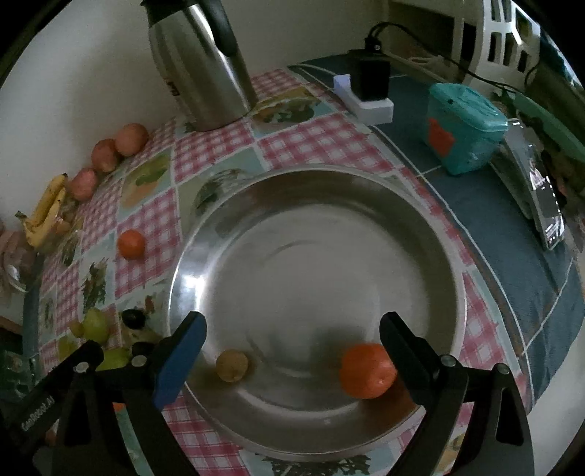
Q: What depth would a depth sensor at the camera report for point x=380, y=400 in cm? Digits only.
A: 12.7
Q: How far is it from point x=336, y=257 over to point x=156, y=90 in cm? Digits only.
A: 47.8
Q: In this image, is point x=336, y=257 over 41 centimetres away from the camera?
A: No.
